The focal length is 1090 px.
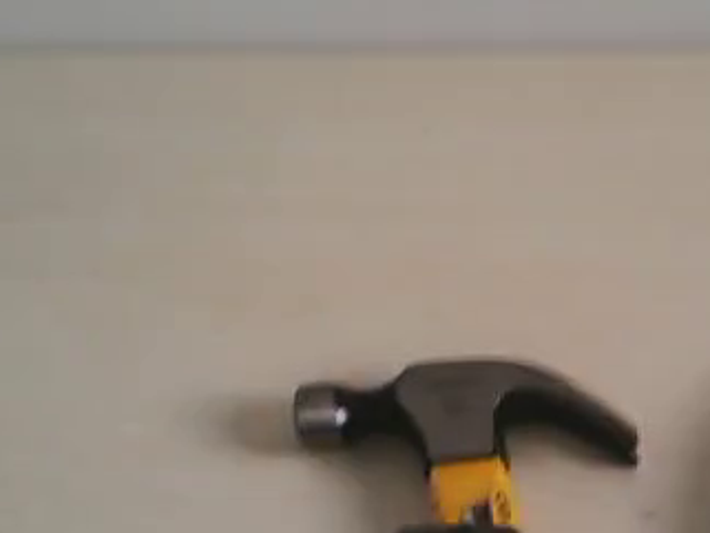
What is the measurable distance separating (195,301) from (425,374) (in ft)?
0.35

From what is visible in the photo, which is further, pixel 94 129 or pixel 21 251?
pixel 94 129

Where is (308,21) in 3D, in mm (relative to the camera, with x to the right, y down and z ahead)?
(-20, -109, 496)

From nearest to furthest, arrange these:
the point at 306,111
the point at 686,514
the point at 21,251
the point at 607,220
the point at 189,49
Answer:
the point at 686,514, the point at 607,220, the point at 21,251, the point at 306,111, the point at 189,49

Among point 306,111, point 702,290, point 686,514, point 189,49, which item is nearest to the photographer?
point 686,514

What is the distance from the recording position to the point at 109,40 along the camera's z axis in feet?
1.71

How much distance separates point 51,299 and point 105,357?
0.04 metres

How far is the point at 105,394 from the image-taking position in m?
0.39

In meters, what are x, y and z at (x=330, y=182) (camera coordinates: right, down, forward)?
(-0.010, -0.034, 0.445)

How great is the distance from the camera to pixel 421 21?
48.7cm

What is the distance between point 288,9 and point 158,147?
0.09 metres

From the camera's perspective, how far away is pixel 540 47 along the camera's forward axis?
48.4cm

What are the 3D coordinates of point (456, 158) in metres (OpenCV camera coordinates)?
(0.042, -0.044, 0.444)

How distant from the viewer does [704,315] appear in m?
0.37

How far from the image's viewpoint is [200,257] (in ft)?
1.40

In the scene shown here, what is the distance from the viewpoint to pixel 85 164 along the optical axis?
47.0 centimetres

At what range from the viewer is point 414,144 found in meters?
0.45

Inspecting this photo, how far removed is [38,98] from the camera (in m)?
0.50

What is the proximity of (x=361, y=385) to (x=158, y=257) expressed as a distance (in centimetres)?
10.5

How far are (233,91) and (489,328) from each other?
17.7cm

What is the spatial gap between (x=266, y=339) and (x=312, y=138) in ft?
0.35

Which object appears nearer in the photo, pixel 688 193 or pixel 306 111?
pixel 688 193
